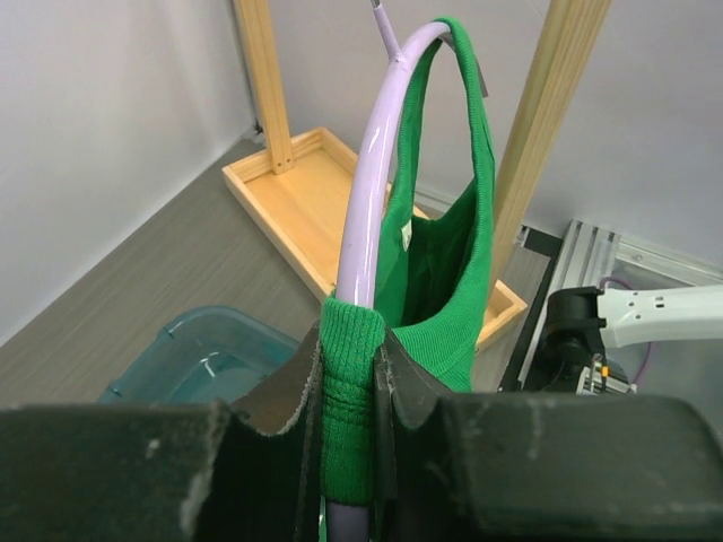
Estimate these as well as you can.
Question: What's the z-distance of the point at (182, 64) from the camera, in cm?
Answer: 81.3 centimeters

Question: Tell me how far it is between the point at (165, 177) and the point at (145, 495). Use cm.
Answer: 94.9 centimeters

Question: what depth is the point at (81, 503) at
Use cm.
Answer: 2.9 centimeters

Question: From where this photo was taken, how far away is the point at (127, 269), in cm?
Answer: 78.0 centimeters

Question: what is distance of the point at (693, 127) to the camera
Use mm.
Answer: 636 millimeters

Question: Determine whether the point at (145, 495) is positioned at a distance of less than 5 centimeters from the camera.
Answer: yep

